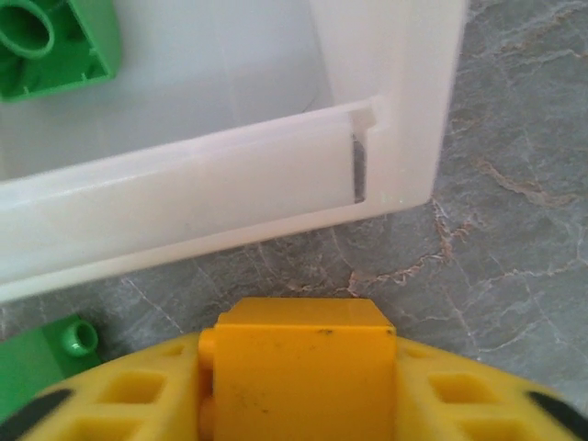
Tell me the distance from the viewpoint to the orange-yellow brick near (299, 344).
Answer: It's 7.5 centimetres away.
What distance separates the point at (380, 327) from the camera?
Answer: Estimated at 7.6 centimetres.
which is nearer, the point at (490, 351) or the point at (345, 341)
Answer: The point at (345, 341) is in front.
Compared with the point at (392, 120), is the point at (423, 283) closer to the camera?
Answer: No
Range to the point at (571, 59)?
Answer: The depth is 10.9 centimetres.
camera to the point at (435, 284) distance pls
Answer: Around 10.7 centimetres.
